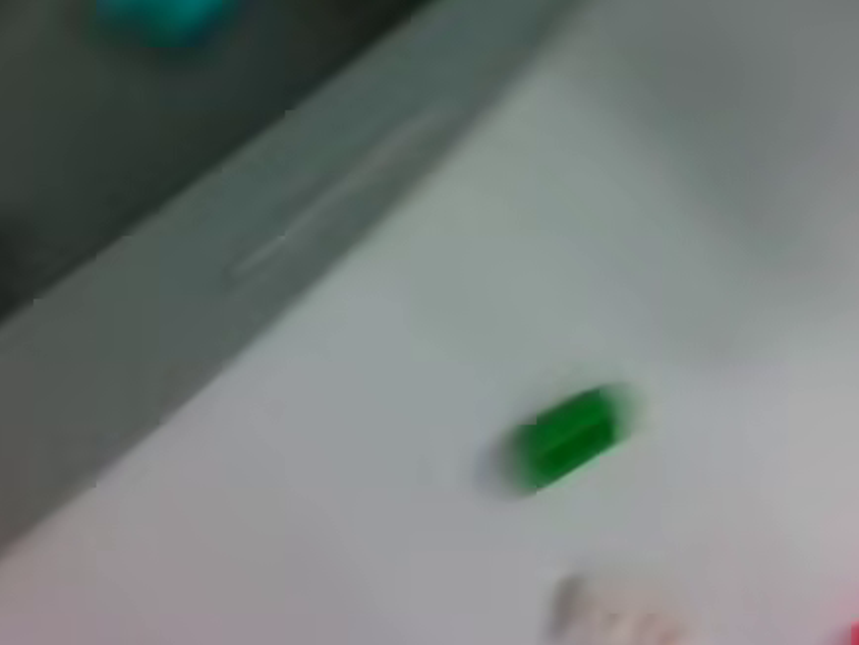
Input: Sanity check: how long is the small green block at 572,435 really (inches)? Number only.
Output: 1.4
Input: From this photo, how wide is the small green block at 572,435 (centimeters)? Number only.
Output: 1.7
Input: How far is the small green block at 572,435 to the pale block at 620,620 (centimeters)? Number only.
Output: 4.8
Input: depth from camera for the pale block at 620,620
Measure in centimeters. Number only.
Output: 31.3
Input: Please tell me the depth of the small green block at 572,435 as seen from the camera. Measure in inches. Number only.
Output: 12.6
